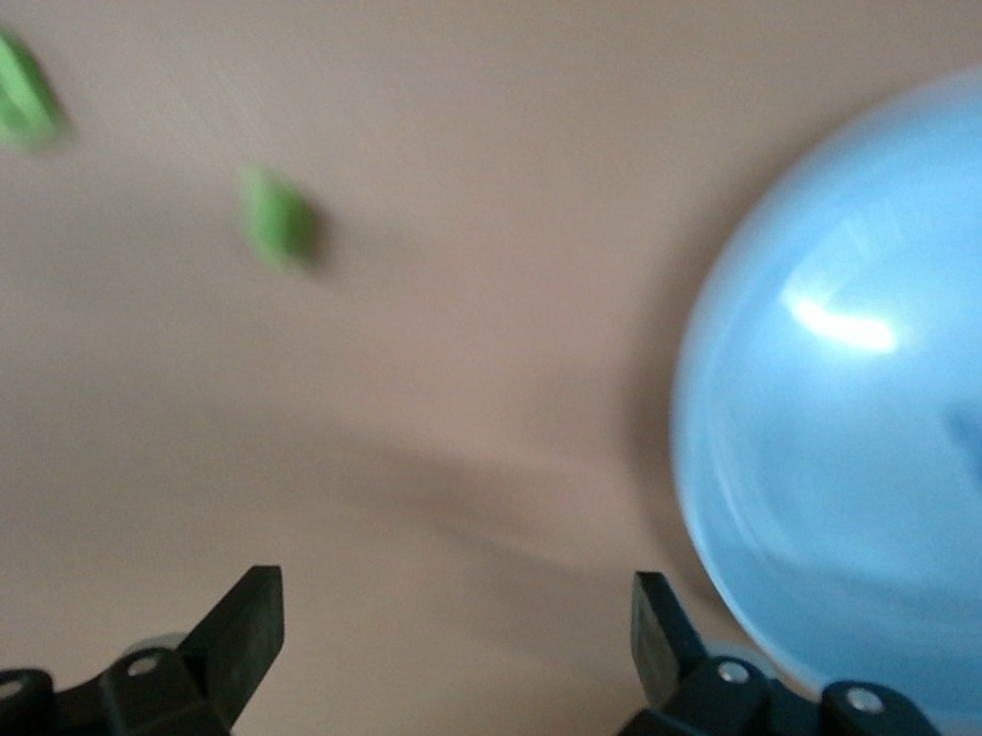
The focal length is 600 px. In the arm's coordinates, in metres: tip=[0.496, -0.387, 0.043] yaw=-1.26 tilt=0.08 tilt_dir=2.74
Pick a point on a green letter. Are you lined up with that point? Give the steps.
Green letter: at (276, 215)
Where the gripper would land: (474, 527)
Error right in the picture ≈ -0.064 m
Error up in the picture ≈ 0.110 m
Picture right, in the arm's axes = (cos(yaw), sin(yaw)) = (cos(-1.26), sin(-1.26)) = (0.306, -0.952)
Picture up, in the arm's axes = (-sin(yaw), cos(yaw)) = (0.952, 0.306)
Move = error right * picture right + error up * picture up = -0.064 * (0.306, -0.952) + 0.110 * (0.952, 0.306) = (0.085, 0.095) m
Goal = tip + move = (0.496, -0.387) + (0.085, 0.095) = (0.581, -0.292) m
Length of the move = sqrt(0.085^2 + 0.095^2) = 0.127 m
Lined up (within 0.02 m)? 0.127 >= 0.02, so no
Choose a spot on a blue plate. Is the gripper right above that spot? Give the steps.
Blue plate: at (860, 459)
Where the gripper would land: (474, 527)
Error right in the picture ≈ 0.128 m
Error up in the picture ≈ 0.028 m
Picture right, in the arm's axes = (cos(yaw), sin(yaw)) = (cos(-1.26), sin(-1.26)) = (0.306, -0.952)
Picture up, in the arm's axes = (-sin(yaw), cos(yaw)) = (0.952, 0.306)
Move = error right * picture right + error up * picture up = 0.128 * (0.306, -0.952) + 0.028 * (0.952, 0.306) = (0.066, -0.113) m
Goal = tip + move = (0.496, -0.387) + (0.066, -0.113) = (0.562, -0.500) m
Length of the move = sqrt(0.066^2 + (-0.113)^2) = 0.131 m
Lined up (within 0.02 m)? 0.131 >= 0.02, so no
